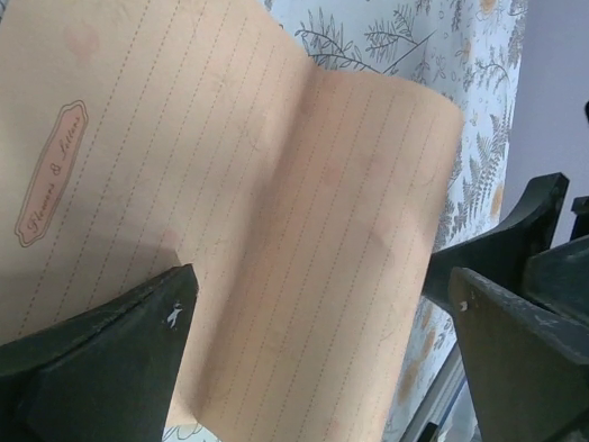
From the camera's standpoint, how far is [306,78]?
17.9cm

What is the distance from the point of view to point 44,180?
112 mm

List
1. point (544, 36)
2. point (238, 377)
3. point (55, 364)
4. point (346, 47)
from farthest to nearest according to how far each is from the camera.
point (544, 36) > point (346, 47) > point (238, 377) > point (55, 364)

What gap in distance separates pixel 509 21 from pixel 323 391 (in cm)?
34.4

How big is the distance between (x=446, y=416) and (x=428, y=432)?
6.6cm

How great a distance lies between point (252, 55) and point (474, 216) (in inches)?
13.23

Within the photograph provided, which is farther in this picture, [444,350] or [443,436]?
[443,436]

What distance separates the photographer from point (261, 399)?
166 mm

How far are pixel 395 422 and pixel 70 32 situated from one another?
1.241 feet

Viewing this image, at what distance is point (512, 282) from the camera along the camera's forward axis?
22.7 centimetres

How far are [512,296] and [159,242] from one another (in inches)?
3.83

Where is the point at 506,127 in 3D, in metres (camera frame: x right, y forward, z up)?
(0.205, 0.452, 0.090)

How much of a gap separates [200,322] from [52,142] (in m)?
0.080

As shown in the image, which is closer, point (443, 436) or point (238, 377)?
point (238, 377)

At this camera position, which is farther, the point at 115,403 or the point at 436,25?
the point at 436,25

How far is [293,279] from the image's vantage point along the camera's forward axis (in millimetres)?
168

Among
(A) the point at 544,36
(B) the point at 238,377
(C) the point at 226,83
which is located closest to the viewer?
(C) the point at 226,83

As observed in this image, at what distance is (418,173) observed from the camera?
169mm

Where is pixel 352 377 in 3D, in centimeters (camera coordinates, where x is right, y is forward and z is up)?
(2.0, 16.4, -5.3)

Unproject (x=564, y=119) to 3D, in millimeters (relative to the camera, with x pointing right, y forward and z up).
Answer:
(271, 465, 101)

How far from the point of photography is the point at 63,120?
0.368ft

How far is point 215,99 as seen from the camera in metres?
0.147

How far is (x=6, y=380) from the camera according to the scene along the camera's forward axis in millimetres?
66
